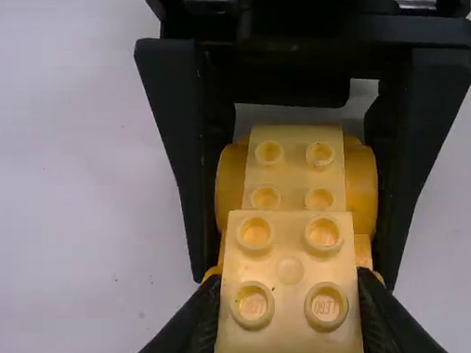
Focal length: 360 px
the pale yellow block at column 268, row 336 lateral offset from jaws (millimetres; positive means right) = -5
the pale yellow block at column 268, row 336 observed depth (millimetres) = 79
